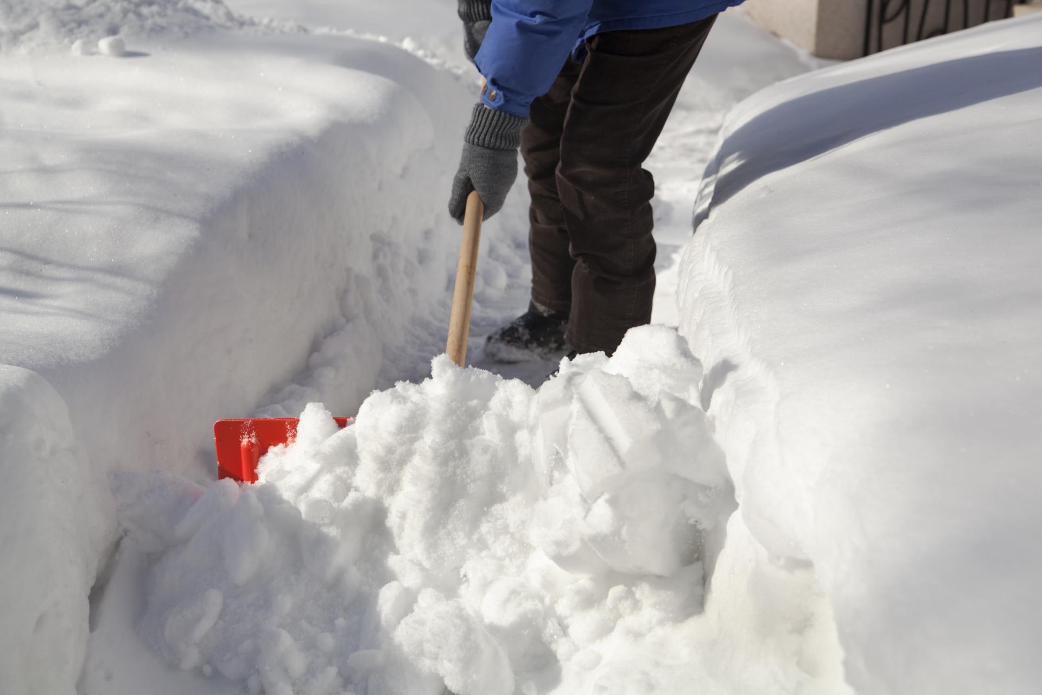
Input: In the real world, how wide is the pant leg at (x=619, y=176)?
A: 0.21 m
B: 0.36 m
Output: A
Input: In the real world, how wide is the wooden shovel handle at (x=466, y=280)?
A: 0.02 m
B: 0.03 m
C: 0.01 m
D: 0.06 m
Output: B
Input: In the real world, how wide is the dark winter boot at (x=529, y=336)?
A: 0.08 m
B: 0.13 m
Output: B
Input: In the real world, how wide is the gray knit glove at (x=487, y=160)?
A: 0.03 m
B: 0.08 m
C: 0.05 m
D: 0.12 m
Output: D
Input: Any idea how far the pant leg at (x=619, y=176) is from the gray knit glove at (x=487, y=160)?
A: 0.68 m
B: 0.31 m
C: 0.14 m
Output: B
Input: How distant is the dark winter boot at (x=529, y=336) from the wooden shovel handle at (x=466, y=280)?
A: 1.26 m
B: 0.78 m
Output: B
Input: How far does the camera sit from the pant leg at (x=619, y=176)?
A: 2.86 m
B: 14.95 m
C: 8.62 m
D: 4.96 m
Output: A
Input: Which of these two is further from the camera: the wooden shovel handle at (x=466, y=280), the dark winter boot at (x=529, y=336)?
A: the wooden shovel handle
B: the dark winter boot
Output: B
